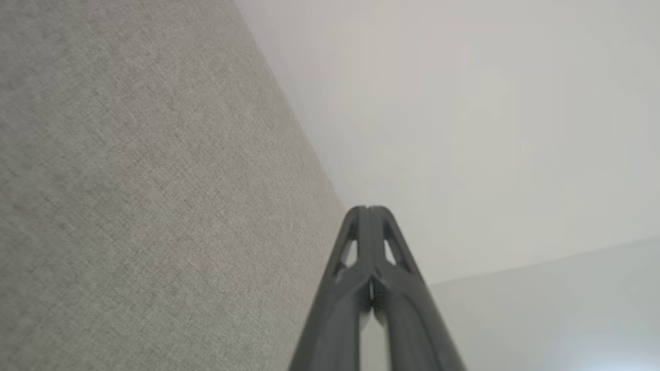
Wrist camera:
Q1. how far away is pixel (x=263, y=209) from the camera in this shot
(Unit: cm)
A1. 28.5cm.

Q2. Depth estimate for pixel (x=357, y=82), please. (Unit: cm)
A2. 56.5cm.

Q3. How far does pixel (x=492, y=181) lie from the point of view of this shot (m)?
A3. 0.640m.

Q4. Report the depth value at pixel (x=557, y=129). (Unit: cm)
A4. 54.8cm.

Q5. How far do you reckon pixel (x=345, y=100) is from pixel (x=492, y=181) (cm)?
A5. 30.3cm.

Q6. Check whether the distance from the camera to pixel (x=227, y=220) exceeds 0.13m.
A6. Yes.

